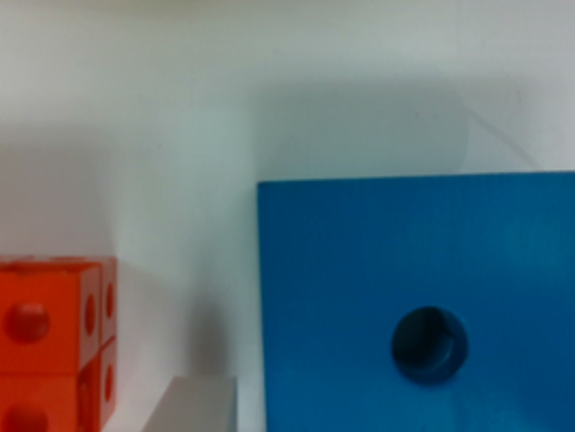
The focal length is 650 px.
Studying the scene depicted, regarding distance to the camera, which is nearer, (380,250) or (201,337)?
(380,250)

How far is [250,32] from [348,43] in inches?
0.92

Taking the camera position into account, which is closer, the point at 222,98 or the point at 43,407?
the point at 43,407

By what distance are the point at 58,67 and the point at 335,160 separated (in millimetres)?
69

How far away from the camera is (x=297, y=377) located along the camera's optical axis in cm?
12.6

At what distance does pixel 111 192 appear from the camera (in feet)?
0.503

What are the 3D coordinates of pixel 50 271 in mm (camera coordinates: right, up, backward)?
(-45, -10, -122)

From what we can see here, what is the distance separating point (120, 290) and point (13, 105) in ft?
0.163

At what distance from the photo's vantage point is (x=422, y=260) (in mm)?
128

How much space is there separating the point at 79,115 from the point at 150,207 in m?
0.027

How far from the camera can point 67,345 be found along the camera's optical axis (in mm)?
118

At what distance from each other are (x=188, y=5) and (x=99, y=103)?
0.031 m

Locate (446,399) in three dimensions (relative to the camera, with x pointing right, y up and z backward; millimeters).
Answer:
(31, -36, -128)

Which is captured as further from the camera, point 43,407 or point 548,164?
point 548,164

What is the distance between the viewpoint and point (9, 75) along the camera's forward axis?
0.152 meters

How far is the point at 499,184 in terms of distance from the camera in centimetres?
12.9

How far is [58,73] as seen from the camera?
0.501 feet

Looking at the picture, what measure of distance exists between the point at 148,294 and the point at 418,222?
6.6 cm

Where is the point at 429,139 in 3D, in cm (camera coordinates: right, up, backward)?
(3.4, 1.8, -15.9)

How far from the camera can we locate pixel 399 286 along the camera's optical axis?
0.418ft

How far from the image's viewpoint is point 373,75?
0.158 metres
